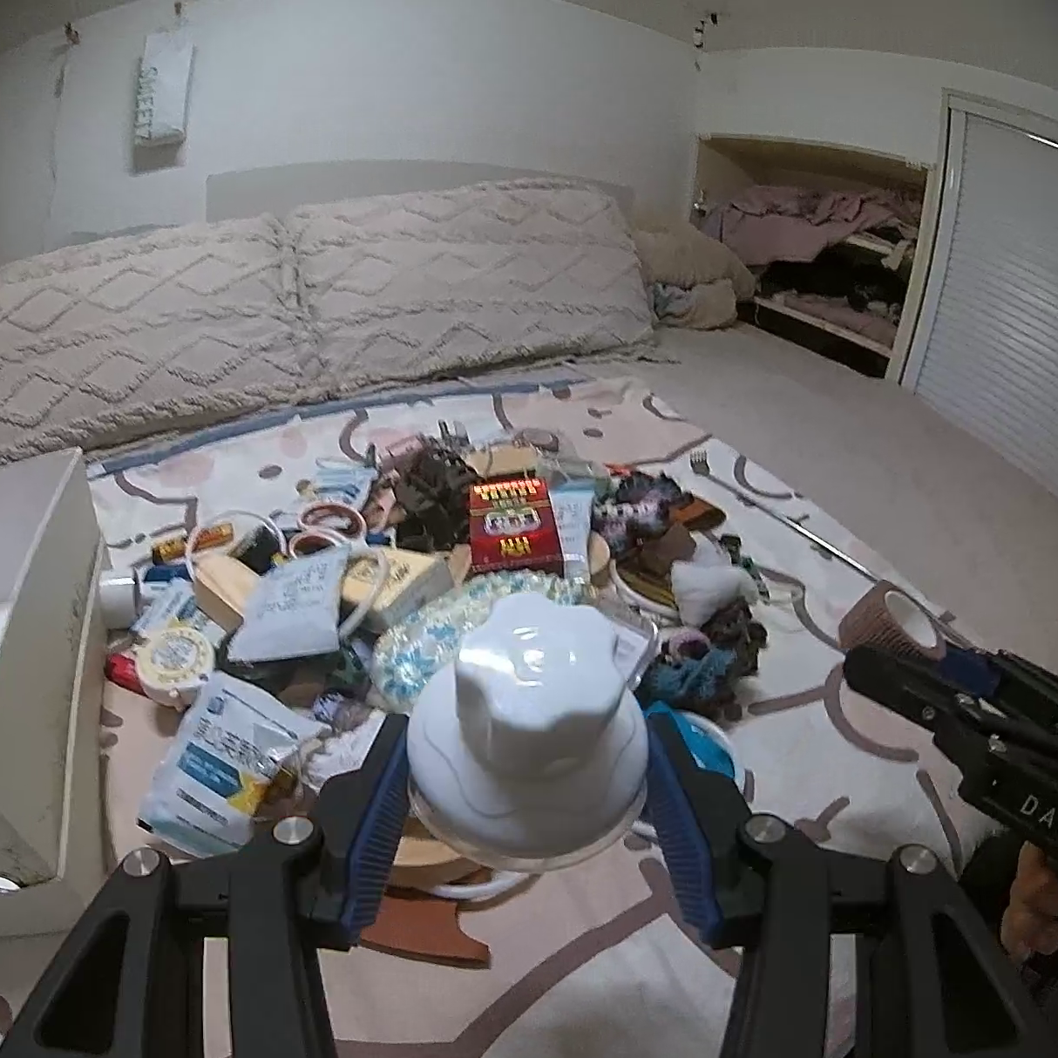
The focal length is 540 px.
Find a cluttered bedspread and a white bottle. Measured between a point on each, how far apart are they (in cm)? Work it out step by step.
Cluttered bedspread: at (835, 776), depth: about 25.4 cm
White bottle: at (529, 735), depth: about 8.1 cm
Gap across the image: about 19.5 cm
Depth gap = 25.4 - 8.1 = 17.3 cm
Total distance = sqrt(gap across the image^2 + depth gap^2) = sqrt(19.5^2 + 17.3^2) = 26.1 cm
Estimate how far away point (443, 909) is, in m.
0.195
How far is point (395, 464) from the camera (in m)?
0.461
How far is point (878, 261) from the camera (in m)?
0.921
